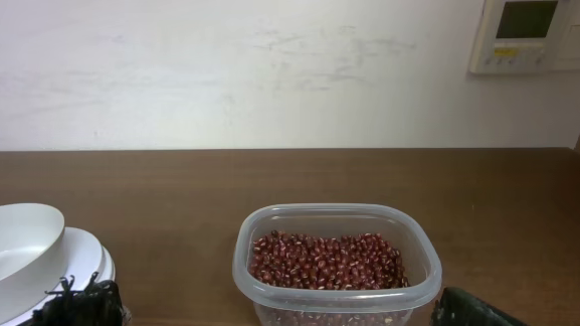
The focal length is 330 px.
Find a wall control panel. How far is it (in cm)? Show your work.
Location: (537, 35)
Edge pixels: (476, 36), (561, 36)
Size in the image = 561 - 476 = 85 px
Actual size ~ 13.6 cm
Distance = focal length * actual size / size in the image = 330 * 13.6 / 85 = 52.8 cm
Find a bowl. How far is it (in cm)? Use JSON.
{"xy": [4, 247], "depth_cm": 30.6}
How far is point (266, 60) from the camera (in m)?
0.558
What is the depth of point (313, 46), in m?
0.547
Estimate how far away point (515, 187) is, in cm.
49.3
